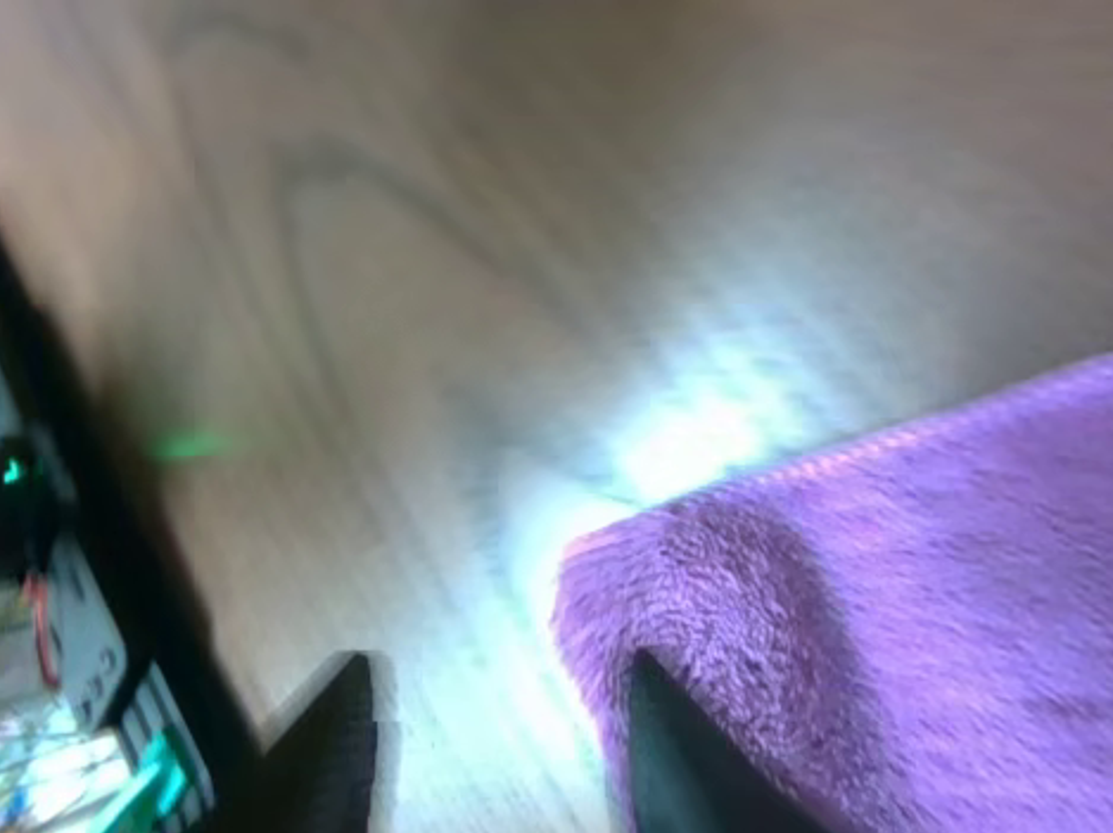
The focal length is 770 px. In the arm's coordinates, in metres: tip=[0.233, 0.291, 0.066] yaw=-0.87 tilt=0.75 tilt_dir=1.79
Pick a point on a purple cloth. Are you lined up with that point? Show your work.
Purple cloth: pixel (943, 606)
Going straight down, the gripper lands at: (730, 571)
Gap right in the picture: about 0.037 m
Gap up in the picture: about 0.002 m
Picture right, in the arm's axes = (cos(yaw), sin(yaw)) = (cos(-0.87), sin(-0.87)) = (0.645, -0.764)
Picture up, in the arm's axes = (-sin(yaw), cos(yaw)) = (0.764, 0.645)
Move = gap right * picture right + gap up * picture up = 0.037 * (0.645, -0.764) + 0.002 * (0.764, 0.645) = (0.025, -0.027) m
Goal = tip + move = (0.233, 0.291) + (0.025, -0.027) = (0.258, 0.264) m
Distance to move = sqrt(0.025^2 + (-0.027)^2) = 0.037 m
Lined up (within 0.02 m)? 0.037 >= 0.02, so no
